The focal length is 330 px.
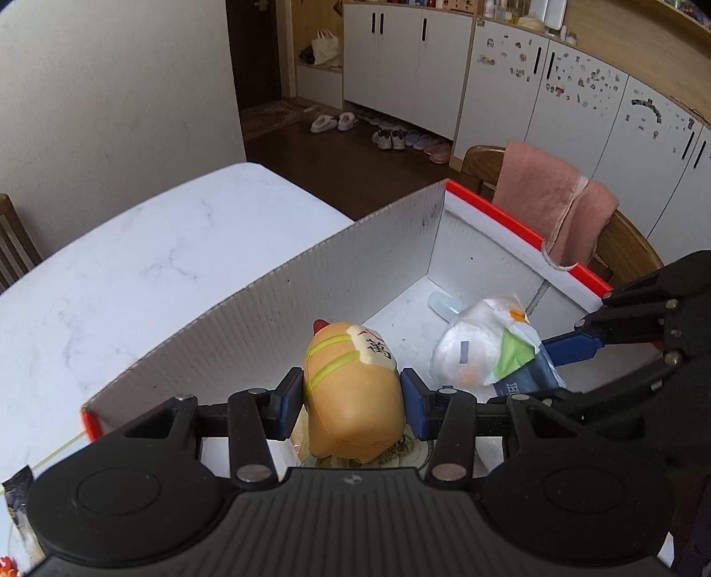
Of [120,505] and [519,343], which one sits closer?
[120,505]

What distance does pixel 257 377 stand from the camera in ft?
0.71

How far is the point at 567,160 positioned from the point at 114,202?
6.506 feet

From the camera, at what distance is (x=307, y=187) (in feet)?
5.80

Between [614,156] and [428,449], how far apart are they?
5.510ft

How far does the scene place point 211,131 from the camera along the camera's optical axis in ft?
3.41

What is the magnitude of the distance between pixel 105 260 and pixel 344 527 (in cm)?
43.0

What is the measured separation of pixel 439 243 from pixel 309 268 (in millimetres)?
139

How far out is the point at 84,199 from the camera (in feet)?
2.65

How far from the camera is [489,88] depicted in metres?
1.41

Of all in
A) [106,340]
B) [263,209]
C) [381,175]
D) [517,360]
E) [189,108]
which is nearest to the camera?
[517,360]

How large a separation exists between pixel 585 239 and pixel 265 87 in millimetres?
2996

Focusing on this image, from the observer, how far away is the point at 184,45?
29.33 inches

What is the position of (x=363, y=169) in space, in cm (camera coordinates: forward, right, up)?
(190.5, 6.8, 76.0)

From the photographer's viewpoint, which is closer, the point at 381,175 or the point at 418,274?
the point at 418,274

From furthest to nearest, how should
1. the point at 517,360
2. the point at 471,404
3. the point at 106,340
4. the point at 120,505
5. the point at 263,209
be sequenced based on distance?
1. the point at 263,209
2. the point at 106,340
3. the point at 517,360
4. the point at 471,404
5. the point at 120,505

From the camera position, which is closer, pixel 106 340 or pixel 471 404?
pixel 471 404

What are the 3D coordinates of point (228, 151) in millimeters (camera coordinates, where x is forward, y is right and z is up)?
(1148, -482, 562)

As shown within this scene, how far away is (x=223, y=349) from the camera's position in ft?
0.58

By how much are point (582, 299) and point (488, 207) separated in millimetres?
95

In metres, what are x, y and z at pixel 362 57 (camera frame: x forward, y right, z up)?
(1.874, 0.069, 1.653)

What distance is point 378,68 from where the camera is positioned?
6.063 feet

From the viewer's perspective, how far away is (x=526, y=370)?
149 millimetres
